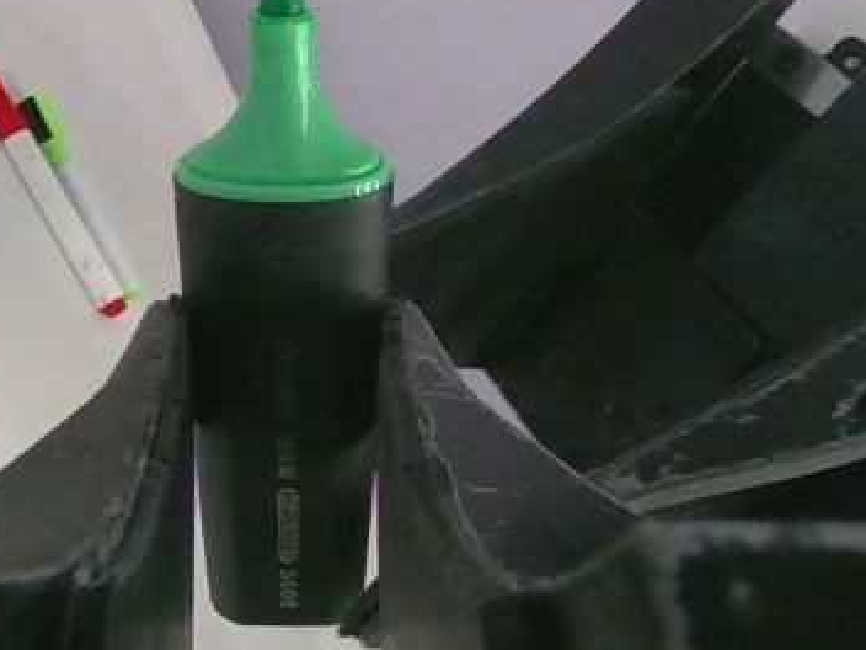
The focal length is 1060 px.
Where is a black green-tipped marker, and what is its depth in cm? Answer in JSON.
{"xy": [281, 183], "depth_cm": 12.6}
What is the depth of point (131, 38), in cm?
62.0
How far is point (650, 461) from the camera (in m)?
0.15
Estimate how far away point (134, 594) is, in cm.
7.5
